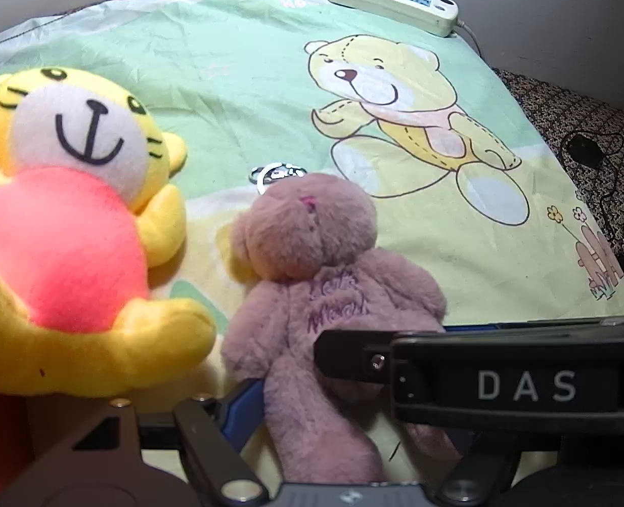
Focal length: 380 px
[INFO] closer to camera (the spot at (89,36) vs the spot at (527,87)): The spot at (89,36)
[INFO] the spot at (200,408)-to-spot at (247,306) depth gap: 2.5 inches
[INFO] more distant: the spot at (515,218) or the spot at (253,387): The spot at (515,218)
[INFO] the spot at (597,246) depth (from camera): 10.3 inches
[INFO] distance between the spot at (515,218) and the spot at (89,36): 18.1 inches
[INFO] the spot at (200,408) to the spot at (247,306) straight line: 2.6 inches
